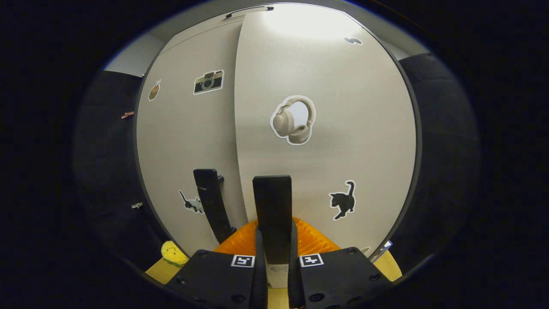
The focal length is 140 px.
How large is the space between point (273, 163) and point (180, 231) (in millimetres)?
302

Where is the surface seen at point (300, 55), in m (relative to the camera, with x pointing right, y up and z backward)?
(0.028, 0.130, -0.110)

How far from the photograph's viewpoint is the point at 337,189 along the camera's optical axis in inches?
5.21

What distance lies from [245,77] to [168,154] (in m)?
0.20

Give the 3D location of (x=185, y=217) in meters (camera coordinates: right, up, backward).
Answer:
(-0.179, -0.134, -0.206)

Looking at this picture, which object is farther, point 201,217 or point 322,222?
point 201,217

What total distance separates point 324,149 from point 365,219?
0.410 feet

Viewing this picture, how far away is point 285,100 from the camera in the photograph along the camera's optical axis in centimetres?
12.1

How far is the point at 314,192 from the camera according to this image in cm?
13.5

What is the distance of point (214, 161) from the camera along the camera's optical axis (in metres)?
0.19

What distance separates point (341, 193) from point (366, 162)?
4.8 centimetres

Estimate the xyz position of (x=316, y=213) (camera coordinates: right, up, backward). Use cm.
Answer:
(4.6, -7.0, -13.9)

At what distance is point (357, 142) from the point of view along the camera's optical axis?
12.2cm

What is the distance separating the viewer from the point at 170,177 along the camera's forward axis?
7.89 inches

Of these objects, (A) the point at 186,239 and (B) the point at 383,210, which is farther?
(A) the point at 186,239

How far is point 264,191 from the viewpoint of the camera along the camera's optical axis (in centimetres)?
10.1

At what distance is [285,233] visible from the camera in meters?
0.10

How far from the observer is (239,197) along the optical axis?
0.18 meters

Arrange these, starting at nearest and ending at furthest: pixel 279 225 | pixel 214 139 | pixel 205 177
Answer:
1. pixel 279 225
2. pixel 205 177
3. pixel 214 139

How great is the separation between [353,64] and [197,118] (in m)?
0.23

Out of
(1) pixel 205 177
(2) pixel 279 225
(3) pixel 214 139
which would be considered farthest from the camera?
(3) pixel 214 139

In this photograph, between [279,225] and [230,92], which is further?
[230,92]

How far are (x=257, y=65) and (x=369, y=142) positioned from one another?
0.15 meters
